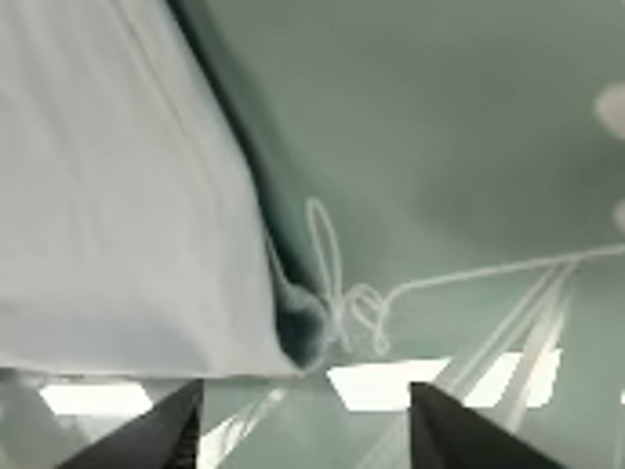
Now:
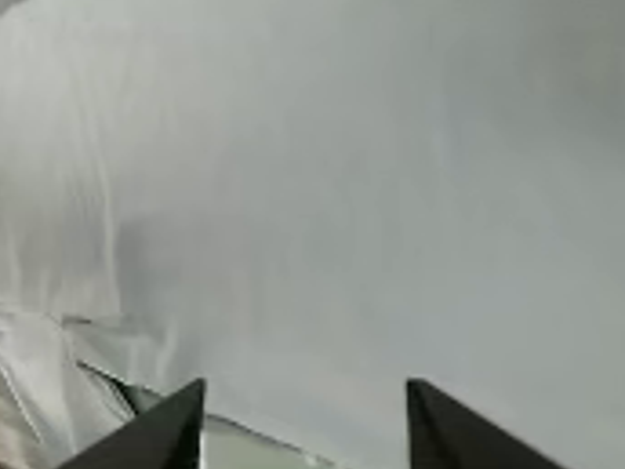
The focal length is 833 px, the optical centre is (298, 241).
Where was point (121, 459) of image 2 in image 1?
on the gripper
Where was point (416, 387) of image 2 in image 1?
on the gripper
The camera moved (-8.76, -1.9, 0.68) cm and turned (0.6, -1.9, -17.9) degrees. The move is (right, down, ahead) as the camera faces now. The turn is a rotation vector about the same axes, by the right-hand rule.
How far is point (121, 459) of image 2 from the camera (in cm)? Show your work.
Same point in image 1: it moves with the camera, so can't triangulate
Depth by eye ≈ 14.5 cm
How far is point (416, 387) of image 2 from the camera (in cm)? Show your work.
Same point in image 1: it moves with the camera, so can't triangulate
Depth by eye ≈ 19.0 cm
